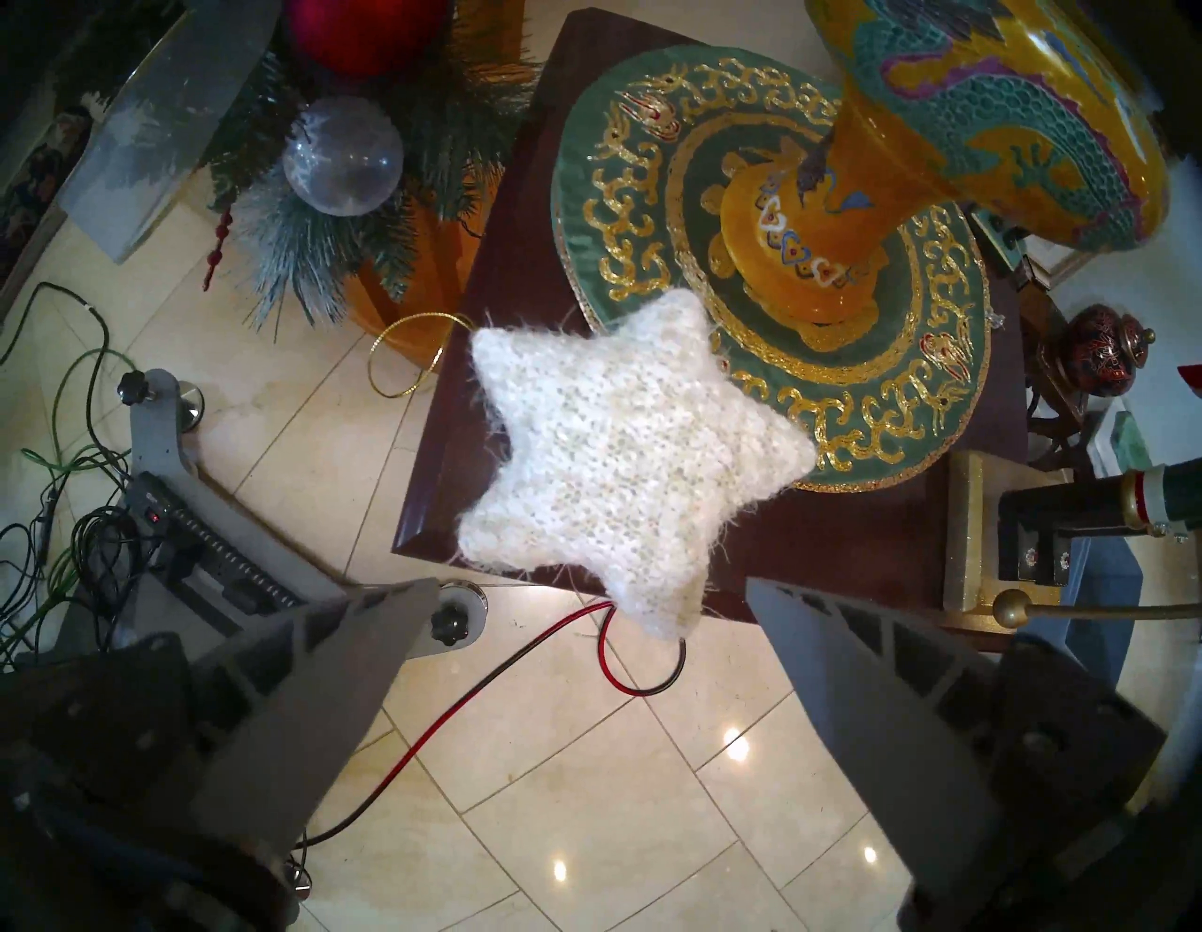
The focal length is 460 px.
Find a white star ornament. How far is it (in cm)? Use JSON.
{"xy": [623, 455], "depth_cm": 13.4}
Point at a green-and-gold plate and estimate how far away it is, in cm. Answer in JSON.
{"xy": [604, 214], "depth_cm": 19.4}
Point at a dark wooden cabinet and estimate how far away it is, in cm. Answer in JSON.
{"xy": [812, 540], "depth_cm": 19.5}
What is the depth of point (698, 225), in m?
0.20
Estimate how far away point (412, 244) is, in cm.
34.2
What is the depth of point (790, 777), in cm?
86.5
